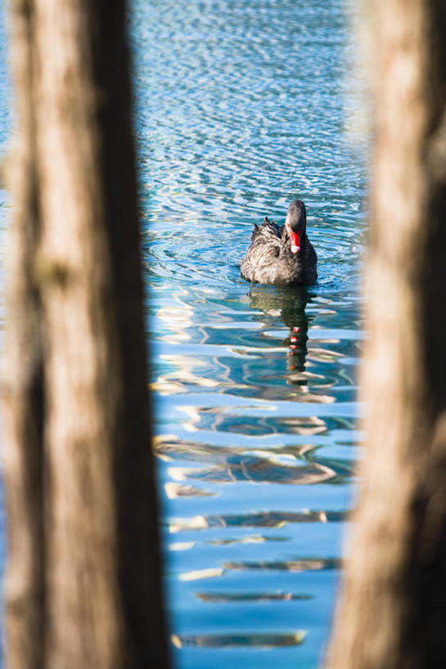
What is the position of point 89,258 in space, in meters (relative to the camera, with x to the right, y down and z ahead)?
(-0.38, -0.22, 6.21)

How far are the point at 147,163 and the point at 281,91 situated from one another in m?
10.2

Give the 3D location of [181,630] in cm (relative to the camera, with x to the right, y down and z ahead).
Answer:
(-22, 153, 1126)

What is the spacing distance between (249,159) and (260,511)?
64.3ft

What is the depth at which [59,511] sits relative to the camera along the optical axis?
6.55 m

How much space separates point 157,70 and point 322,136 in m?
10.7

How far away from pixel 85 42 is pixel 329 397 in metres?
11.8

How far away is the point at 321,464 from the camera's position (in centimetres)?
1506

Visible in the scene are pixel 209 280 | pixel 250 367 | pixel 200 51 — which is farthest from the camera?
pixel 200 51

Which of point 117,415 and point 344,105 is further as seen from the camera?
point 344,105

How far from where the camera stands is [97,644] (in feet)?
21.5

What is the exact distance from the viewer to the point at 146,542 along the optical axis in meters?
6.57

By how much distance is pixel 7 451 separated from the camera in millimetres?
7019

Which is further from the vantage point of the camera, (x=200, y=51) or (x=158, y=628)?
(x=200, y=51)

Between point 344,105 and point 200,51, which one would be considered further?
point 200,51

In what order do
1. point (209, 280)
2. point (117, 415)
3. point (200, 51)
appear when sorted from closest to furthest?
1. point (117, 415)
2. point (209, 280)
3. point (200, 51)

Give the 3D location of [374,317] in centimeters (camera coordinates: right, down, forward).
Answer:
(43, -5, 622)

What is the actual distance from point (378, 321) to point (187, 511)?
25.2 feet

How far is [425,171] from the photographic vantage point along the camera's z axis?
6016 millimetres

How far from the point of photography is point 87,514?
645 cm

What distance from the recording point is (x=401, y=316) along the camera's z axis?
240 inches

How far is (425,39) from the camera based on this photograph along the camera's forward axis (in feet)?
19.4

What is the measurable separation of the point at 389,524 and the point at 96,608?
3.09 feet
